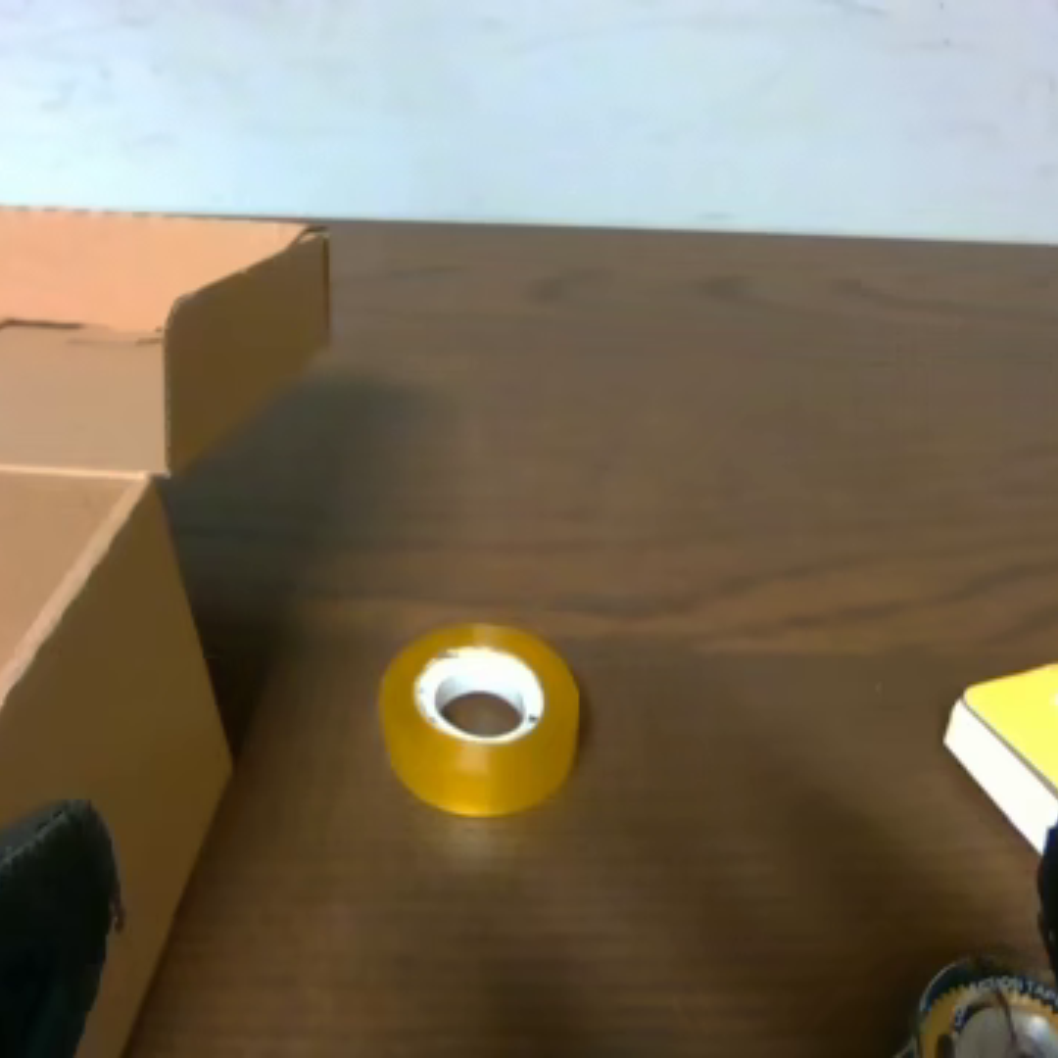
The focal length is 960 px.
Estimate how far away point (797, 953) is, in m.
0.23
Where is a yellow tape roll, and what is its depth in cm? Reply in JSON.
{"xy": [471, 774], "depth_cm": 24.9}
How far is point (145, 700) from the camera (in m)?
0.20
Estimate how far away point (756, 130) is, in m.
0.55
